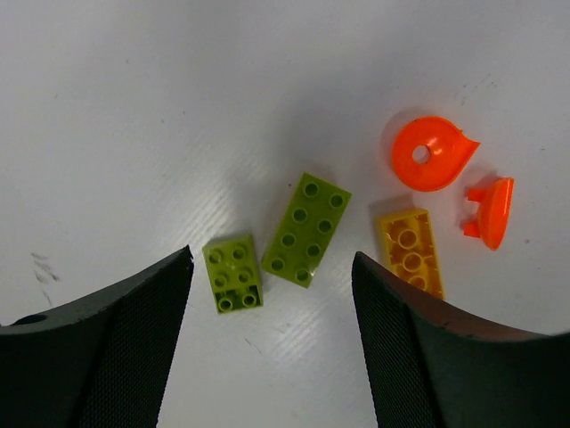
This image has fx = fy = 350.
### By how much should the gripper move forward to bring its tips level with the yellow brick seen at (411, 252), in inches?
1.8

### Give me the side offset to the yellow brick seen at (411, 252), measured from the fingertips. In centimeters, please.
right: 8.9

